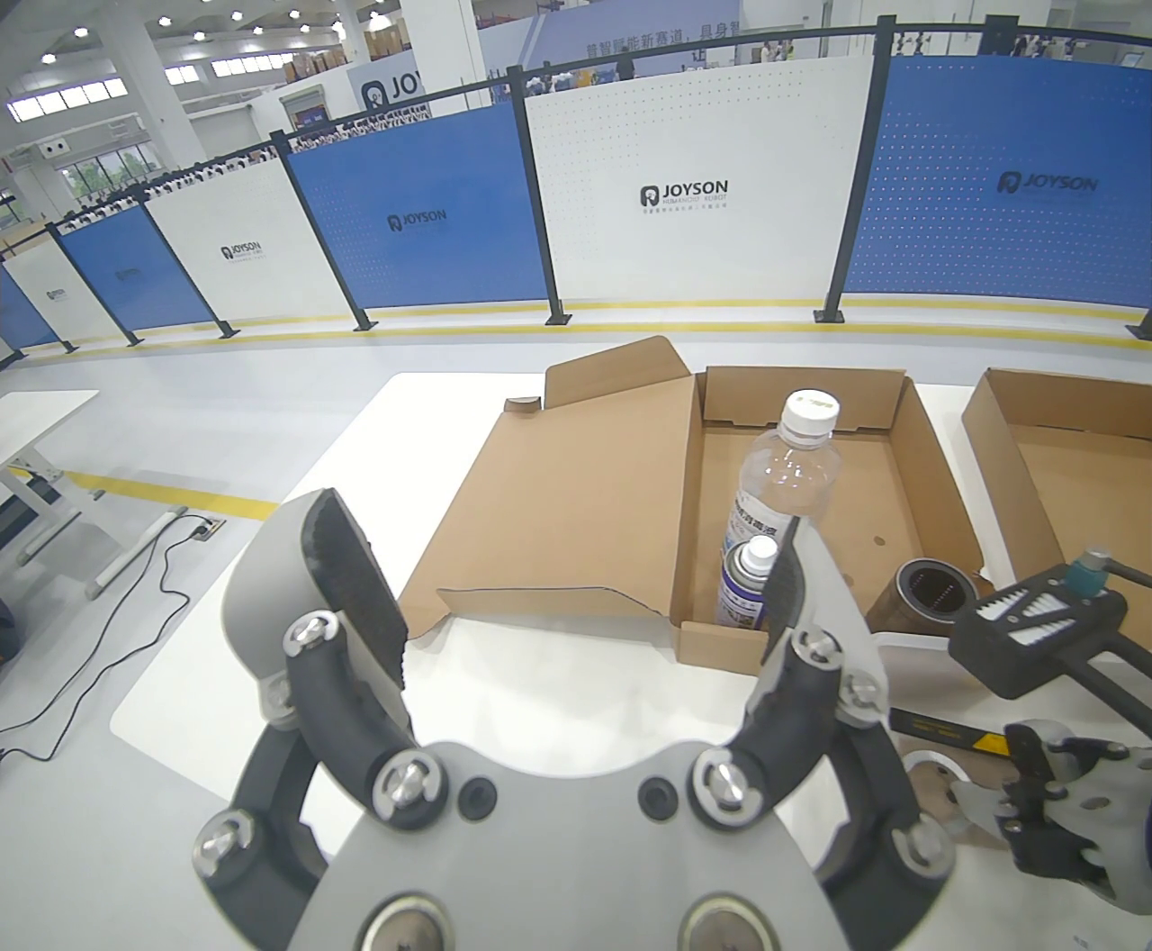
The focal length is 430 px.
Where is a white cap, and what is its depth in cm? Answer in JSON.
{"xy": [810, 414], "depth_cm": 25.0}
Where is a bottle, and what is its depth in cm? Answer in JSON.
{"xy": [789, 470], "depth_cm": 27.3}
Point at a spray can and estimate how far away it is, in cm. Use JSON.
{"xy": [745, 566], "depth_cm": 27.8}
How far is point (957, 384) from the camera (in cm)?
161.1
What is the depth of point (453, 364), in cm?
235.4
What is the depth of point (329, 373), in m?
2.496
